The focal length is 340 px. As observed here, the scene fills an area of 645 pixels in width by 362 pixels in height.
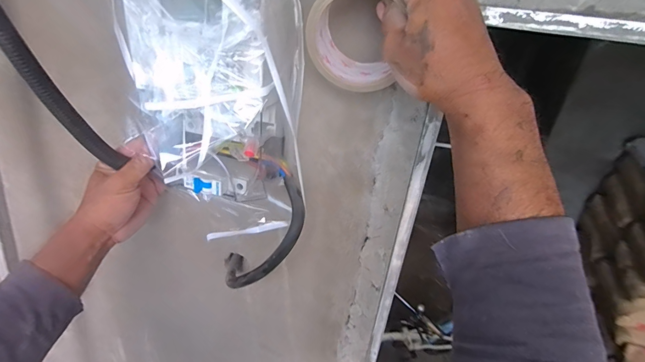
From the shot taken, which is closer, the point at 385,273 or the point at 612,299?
the point at 385,273

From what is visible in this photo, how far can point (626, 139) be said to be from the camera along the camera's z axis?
74.28 inches

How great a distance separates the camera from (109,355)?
73.9 cm

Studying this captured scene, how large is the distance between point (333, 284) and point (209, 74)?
333 millimetres

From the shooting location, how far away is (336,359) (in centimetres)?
55.9

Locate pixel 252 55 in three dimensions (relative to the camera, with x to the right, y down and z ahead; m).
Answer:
(-0.059, -0.106, 0.284)

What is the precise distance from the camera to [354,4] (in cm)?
32.5

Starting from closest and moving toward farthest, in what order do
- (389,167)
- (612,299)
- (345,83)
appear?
(345,83) < (389,167) < (612,299)

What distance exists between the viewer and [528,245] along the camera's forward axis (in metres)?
0.19

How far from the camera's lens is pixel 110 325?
0.68m

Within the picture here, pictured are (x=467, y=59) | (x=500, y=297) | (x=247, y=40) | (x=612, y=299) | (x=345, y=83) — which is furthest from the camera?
(x=612, y=299)

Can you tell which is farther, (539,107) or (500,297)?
(539,107)

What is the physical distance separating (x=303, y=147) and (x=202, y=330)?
0.45m

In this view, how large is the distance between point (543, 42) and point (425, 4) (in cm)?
224.9

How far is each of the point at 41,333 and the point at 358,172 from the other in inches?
14.62

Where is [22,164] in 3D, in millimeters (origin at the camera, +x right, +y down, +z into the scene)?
(-511, -29, 574)

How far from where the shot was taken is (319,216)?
0.44m

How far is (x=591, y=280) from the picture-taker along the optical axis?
6.298 ft

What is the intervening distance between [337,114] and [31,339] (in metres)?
0.39

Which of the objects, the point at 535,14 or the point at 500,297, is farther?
the point at 535,14

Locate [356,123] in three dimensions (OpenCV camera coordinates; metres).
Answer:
(0.037, -0.064, 0.373)

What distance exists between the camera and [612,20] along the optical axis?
0.28 metres

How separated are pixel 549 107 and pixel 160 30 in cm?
229.6
